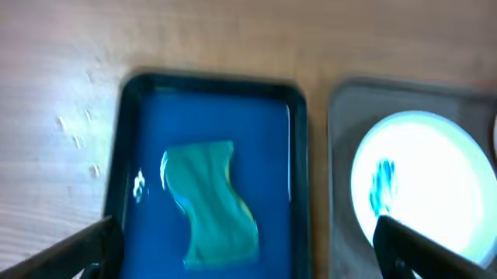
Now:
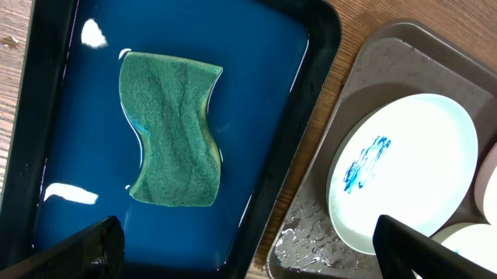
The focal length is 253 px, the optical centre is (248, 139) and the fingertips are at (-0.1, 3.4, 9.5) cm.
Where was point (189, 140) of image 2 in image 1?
[222, 201]
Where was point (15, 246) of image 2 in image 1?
out of view
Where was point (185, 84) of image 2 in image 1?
[209, 158]
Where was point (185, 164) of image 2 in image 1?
[224, 222]
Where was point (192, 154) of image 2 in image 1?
[227, 212]
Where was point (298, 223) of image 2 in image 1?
[347, 266]
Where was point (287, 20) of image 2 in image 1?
[269, 100]
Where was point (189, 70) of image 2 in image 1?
[209, 147]
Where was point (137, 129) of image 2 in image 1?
[182, 204]
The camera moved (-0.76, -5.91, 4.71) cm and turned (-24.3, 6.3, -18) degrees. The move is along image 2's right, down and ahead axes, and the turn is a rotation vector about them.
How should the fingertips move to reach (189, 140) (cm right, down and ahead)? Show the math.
Same point in image 1: (222, 201)
Lens distortion: small
Corrected for the turn = (222, 201) rotated by (24.3, -6.3, 18) degrees = (193, 78)
Shift in y = 78 - 140 = -62 px
Pixels from centre = 78 - 139 = -61 px
Depth = (focal length * move down - pixels from centre * move ahead) / shift = (253 * (-5.91) - (-61) * 4.71) / (-62) = (-1495.23 - (-287.31)) / (-62) = -1207.92 / (-62) = 19.5 cm
Right of the camera = (x - centre x) * depth / focal length = (189 - 248) * 19.5 / 253 = -4.5 cm
Down from the camera = (y - centre y) * depth / focal length = (140 - 139) * 19.5 / 253 = 0.1 cm
From the fingertips = (right, down, depth) - fingertips = (-4.5, 0.1, 19.5) - (-0.1, 3.4, 9.5) = (-4.4, -3.3, 10.0) cm
If I closed now, would that point be between the fingertips? no
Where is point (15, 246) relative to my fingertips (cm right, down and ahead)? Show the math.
Same point in image 1: out of view, so can't triangulate
Estimated depth ~ 19.0 cm
Right of the camera ~ -17.8 cm
Down from the camera ~ 8.1 cm
From the fingertips = (right, down, depth) - fingertips = (-17.8, 8.1, 19.0) - (-0.1, 3.4, 9.5) = (-17.7, 4.7, 9.5) cm
If I closed now, would that point be between the fingertips? no
